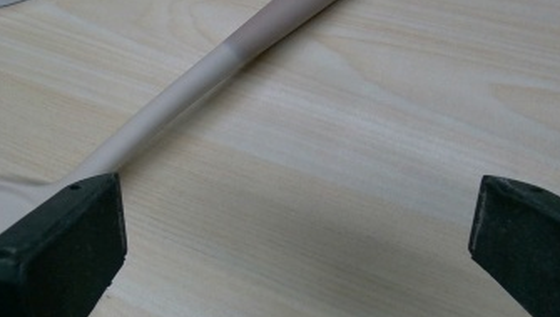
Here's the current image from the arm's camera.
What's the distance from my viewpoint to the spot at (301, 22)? It's about 18.1 centimeters away.
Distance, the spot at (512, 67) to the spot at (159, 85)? Estimated: 16.5 centimeters.
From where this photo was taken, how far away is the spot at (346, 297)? About 14.4 centimeters.
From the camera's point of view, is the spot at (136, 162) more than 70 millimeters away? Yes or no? yes
